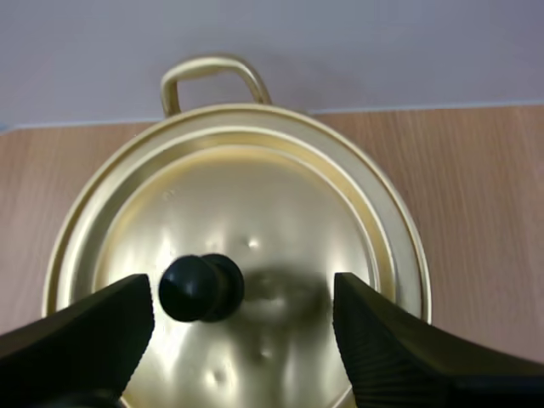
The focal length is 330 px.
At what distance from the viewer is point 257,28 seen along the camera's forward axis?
16.0cm

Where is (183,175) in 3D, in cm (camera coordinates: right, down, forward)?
(-4.5, -1.3, 15.7)

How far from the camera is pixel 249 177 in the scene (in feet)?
0.494

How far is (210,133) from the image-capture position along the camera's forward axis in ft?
0.495

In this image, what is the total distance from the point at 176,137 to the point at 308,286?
0.090m

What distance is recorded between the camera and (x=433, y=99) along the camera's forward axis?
0.709ft

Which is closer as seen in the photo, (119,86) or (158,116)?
(119,86)

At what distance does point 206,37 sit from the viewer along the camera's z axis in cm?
16.8

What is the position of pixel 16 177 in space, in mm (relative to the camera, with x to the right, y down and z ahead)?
(-214, -21, 268)

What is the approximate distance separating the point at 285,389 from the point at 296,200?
7.7cm

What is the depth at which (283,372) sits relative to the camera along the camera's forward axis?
0.131 metres

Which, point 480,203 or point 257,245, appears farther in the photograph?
point 480,203

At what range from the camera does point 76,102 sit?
23.8cm

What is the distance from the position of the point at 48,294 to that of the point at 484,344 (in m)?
0.226

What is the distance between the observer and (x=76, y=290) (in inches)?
5.87

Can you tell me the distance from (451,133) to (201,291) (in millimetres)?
189

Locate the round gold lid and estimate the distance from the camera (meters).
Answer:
(255,195), 0.149 meters

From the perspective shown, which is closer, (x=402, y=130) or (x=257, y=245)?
(x=257, y=245)
